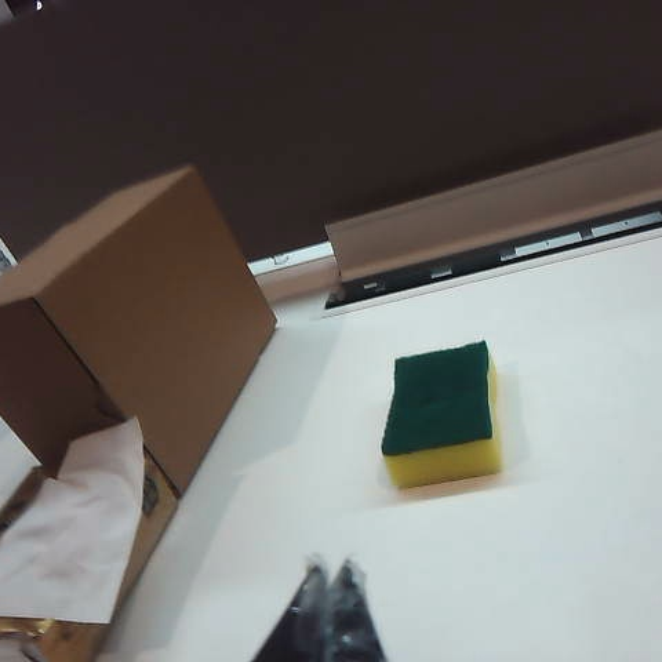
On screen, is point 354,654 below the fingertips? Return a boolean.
True.

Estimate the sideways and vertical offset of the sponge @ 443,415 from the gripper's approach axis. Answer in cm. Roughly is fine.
The alignment correction needed for the sponge @ 443,415 in the end effector's frame is 3 cm to the right and 17 cm down.

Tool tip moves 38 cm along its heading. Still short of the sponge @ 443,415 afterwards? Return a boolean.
false

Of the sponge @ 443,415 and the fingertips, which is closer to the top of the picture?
The sponge @ 443,415 is nearer the top of the picture than the fingertips.

